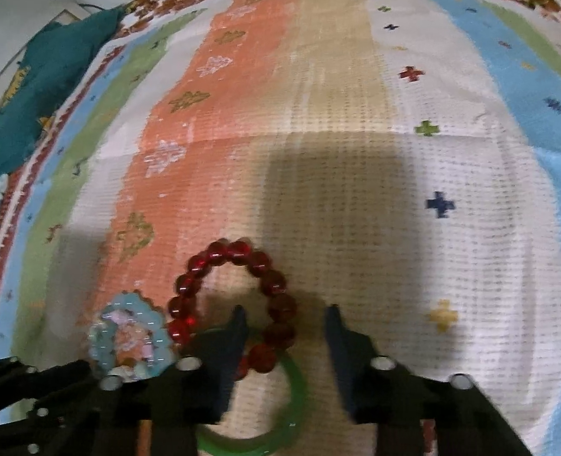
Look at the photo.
How far off is the spot at column 193, row 158 from whoever took this picture?
Answer: 18.4 centimetres
how far the spot at column 193, row 158 from the spot at column 179, row 236
Answer: 6.1 centimetres
Which is closer to the camera if you compare the spot at column 100, row 270 and the spot at column 211, row 408?
Answer: The spot at column 211, row 408
At what distance from the camera does the spot at column 303, row 199 appear?
Answer: 14.7 centimetres
The spot at column 332, row 128 is how far from the camera?
Answer: 16.3 centimetres
